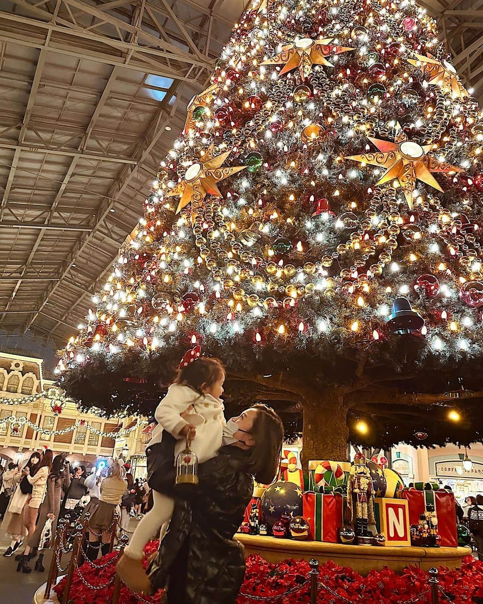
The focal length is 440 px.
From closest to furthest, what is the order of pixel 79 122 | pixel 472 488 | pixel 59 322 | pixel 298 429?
pixel 298 429
pixel 79 122
pixel 472 488
pixel 59 322

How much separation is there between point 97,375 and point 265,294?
1.98 meters

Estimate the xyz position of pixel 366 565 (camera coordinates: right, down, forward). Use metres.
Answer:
(0.92, 1.93, 3.21)

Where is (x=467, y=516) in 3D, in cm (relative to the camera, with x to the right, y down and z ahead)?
(551, 525, 1070)

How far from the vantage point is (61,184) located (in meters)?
13.6

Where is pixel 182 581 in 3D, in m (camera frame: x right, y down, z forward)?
(-0.35, 1.66, 2.60)

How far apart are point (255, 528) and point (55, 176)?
12516 mm

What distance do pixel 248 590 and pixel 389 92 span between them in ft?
14.1

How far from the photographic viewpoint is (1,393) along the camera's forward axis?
2711cm

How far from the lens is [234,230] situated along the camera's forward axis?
12.7 ft

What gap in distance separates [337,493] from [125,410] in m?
3.28

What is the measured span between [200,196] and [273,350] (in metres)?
1.65

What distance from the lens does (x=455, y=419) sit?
543cm

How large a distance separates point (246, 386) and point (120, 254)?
2221mm

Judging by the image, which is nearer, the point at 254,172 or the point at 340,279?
the point at 340,279

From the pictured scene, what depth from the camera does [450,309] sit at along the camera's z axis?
328 cm

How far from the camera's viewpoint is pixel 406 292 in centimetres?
327

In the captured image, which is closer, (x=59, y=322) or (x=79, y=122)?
(x=79, y=122)

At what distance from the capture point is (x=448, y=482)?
1666 cm

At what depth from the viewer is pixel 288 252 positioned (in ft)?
11.8

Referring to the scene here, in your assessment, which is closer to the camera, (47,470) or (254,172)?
(254,172)

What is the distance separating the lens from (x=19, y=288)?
75.5 ft

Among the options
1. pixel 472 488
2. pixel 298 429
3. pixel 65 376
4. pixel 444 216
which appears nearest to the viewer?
pixel 444 216
